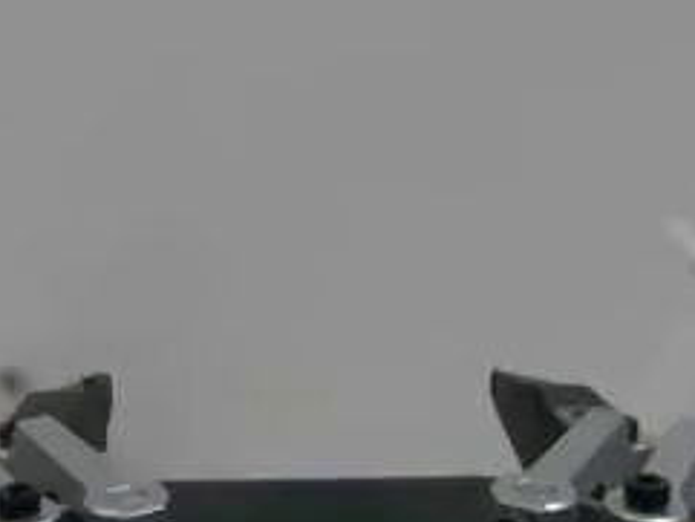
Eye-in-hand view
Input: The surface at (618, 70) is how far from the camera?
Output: The surface at (618, 70) sits about 64.8 centimetres away.
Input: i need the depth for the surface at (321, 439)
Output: 70.7 centimetres from the camera.
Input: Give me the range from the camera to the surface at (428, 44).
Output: I'd say 65.6 centimetres.
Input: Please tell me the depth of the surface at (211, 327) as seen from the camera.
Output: The camera is 70.0 centimetres from the surface at (211, 327).
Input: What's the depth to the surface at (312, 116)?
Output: 67.0 centimetres.
